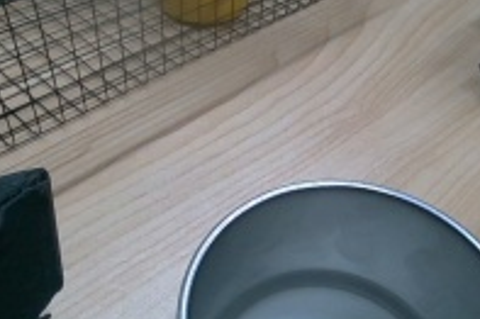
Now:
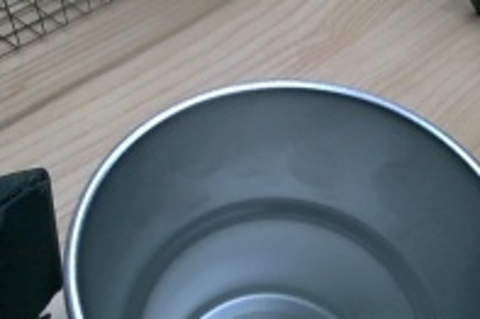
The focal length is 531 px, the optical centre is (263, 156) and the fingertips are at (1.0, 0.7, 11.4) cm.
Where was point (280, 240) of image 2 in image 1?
[323, 305]
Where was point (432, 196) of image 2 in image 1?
[455, 278]
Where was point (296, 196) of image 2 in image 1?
[339, 268]
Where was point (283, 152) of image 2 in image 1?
[331, 234]
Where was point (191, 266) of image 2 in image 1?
out of view
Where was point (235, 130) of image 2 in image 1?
[294, 217]
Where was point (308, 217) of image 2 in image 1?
[348, 287]
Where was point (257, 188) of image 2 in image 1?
[307, 261]
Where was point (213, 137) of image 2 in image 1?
[277, 223]
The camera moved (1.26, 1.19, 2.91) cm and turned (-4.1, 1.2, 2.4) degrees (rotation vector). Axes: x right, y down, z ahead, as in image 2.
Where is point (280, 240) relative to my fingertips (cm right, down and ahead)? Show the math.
In image 1: (323, 305)
Lens distortion: small
Corrected for the turn = (323, 305) rotated by (4.1, -1.2, -2.4) degrees = (316, 262)
Parallax in x = 316 − 280 = 36 px
Pixels from centre = 316 − 263 = 53 px
Depth = (focal length × move right − pixels from centre × move ahead) ÷ parallax = (531 × 1.26 − 53 × 2.91) ÷ 36 = (669.06 − 154.23) ÷ 36 = 514.83 ÷ 36 = 14.3 cm
Right of the camera = (x − centre x) × depth ÷ focal length = (280 − 263) × 14.3 ÷ 531 = 0.5 cm
Down from the camera = (y − centre y) × depth ÷ focal length = (240 − 156) × 14.3 ÷ 531 = 2.3 cm
From the fingertips = (right, down, depth) − fingertips = (0.5, 2.3, 14.3) − (1.0, 0.7, 11.4) = (-0.5, 1.6, 2.9) cm
Is that point where the fingertips would close? no
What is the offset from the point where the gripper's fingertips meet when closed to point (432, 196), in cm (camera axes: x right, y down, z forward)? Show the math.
In image 1: (455, 278)
Lens distortion: small
Corrected for the turn = (455, 278) rotated by (4.1, -1.2, -2.4) degrees = (444, 230)
Parallax in y = 230 − 196 = 34 px
Pixels from centre = 230 − 156 = 74 px
Depth = (focal length × move down − pixels from centre × move ahead) ÷ parallax = (531 × 1.19 − 74 × 2.91) ÷ 34 = (631.89 − 215.34) ÷ 34 = 416.55 ÷ 34 = 12.3 cm
Right of the camera = (x − centre x) × depth ÷ focal length = (432 − 263) × 12.3 ÷ 531 = 3.9 cm
Down from the camera = (y − centre y) × depth ÷ focal length = (196 − 156) × 12.3 ÷ 531 = 0.9 cm
From the fingertips = (right, down, depth) − fingertips = (3.9, 0.9, 12.3) − (1.0, 0.7, 11.4) = (2.9, 0.2, 0.9) cm
Is that point where the fingertips would close? maybe
